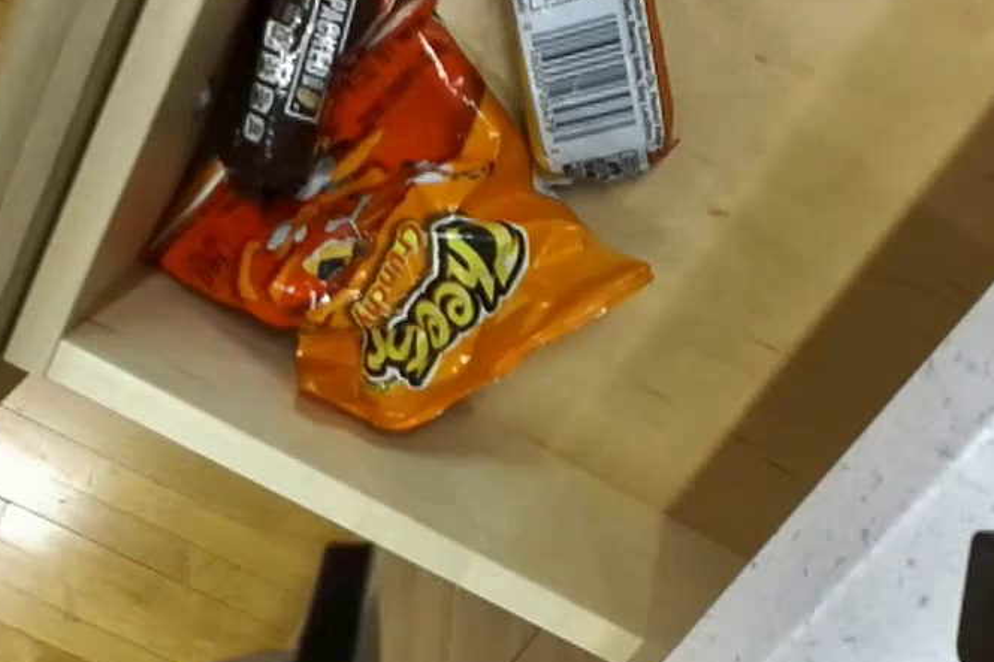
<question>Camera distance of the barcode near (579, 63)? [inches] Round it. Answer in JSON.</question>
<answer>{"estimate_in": 12}</answer>
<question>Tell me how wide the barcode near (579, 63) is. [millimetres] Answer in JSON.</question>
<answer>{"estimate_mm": 25}</answer>
